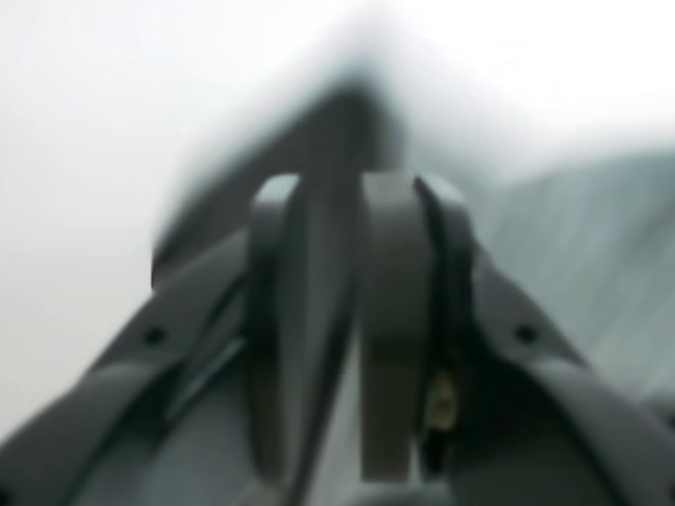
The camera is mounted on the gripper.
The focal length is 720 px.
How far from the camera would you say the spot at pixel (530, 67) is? approx. 518mm
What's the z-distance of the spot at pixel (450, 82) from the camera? approx. 500mm
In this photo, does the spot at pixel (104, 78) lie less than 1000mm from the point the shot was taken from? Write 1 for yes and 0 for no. 1
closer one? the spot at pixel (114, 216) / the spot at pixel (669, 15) the spot at pixel (114, 216)
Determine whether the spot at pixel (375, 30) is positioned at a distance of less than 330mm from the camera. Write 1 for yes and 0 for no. 0
